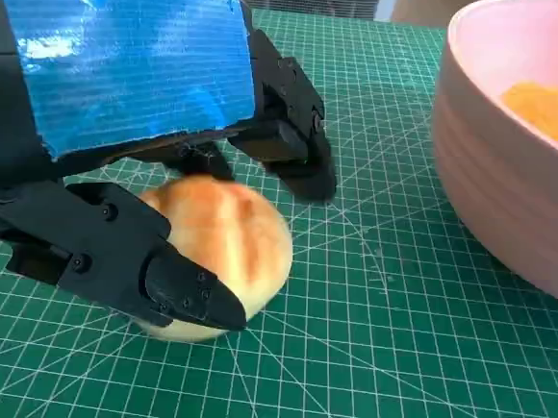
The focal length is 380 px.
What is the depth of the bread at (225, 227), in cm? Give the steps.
Actual span ≈ 5.9 cm
Endpoints: (178, 180), (282, 284)
Span in the image = √((282 - 178)² + (284 - 180)²) = 147 px
Distance = focal length × actual span / span in the image = 380 × 5.9 / 147 = 15.3 cm
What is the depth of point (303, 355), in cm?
15.8
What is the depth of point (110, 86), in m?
0.060
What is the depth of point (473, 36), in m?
0.194
